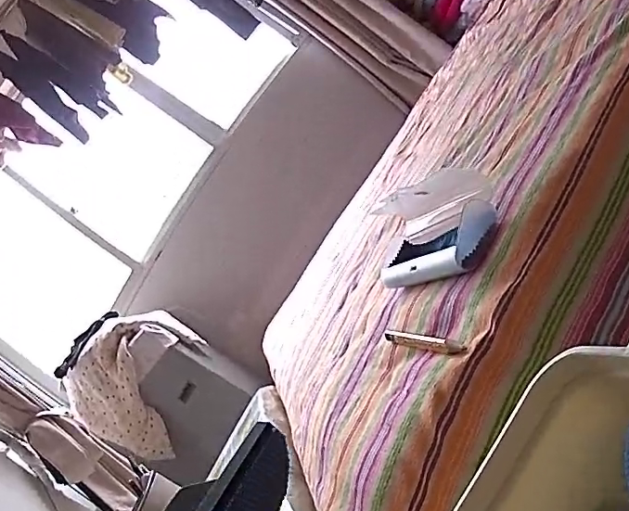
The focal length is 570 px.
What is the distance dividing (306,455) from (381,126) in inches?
101.21

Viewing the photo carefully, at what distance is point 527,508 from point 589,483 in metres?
0.030

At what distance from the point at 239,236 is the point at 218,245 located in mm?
116

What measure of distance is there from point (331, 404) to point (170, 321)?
201.8 centimetres

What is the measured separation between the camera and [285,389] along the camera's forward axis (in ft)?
3.106

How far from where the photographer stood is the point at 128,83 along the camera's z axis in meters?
2.846

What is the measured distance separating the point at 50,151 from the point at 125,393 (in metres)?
1.421

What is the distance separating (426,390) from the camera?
1.112 feet

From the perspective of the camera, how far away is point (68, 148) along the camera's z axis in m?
2.817

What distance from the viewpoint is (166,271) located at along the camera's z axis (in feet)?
9.247

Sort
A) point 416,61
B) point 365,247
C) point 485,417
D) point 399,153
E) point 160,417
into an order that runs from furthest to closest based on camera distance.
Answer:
1. point 416,61
2. point 160,417
3. point 399,153
4. point 365,247
5. point 485,417

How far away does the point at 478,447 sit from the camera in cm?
29.6

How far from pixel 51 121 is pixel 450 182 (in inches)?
102.22

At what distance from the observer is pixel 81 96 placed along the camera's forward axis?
231.9 centimetres

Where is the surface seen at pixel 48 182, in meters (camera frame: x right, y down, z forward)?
(-1.443, -0.388, 2.807)

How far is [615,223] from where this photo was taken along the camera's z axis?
31.5 centimetres

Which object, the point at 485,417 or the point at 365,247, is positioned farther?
the point at 365,247

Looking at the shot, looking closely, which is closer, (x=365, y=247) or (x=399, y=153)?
(x=365, y=247)

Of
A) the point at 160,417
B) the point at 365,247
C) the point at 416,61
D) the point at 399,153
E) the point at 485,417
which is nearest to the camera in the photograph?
the point at 485,417

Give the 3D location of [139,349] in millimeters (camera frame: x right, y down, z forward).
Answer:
(-719, 363, 2218)

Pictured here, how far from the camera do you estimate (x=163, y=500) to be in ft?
2.032

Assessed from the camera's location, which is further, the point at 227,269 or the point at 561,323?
the point at 227,269

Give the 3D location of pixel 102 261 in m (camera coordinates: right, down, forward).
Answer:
(-1.104, 0.020, 2.807)
